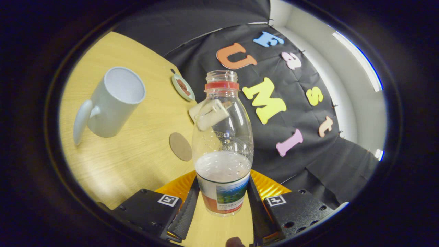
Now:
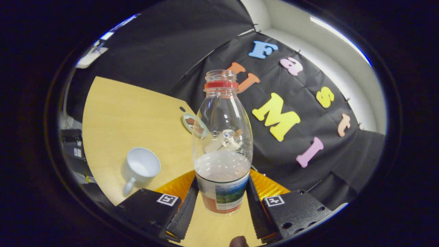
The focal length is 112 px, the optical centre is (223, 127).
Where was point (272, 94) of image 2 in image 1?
[265, 78]
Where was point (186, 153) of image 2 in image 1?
[166, 111]
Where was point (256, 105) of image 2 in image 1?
[248, 84]
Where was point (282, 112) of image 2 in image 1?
[270, 96]
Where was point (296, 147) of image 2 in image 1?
[277, 134]
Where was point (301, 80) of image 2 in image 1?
[296, 75]
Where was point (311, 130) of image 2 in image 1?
[295, 121]
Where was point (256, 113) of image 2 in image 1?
[246, 91]
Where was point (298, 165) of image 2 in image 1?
[277, 152]
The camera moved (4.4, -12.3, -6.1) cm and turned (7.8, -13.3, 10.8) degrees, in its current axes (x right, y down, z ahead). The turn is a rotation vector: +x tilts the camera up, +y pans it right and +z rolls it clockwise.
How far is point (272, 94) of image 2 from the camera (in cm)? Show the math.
Same point in image 1: (265, 78)
Lens distortion: too large to triangulate
Estimated depth ~ 85.2 cm
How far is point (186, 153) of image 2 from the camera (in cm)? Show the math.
Same point in image 1: (166, 111)
Lens distortion: too large to triangulate
Estimated depth ~ 50.5 cm
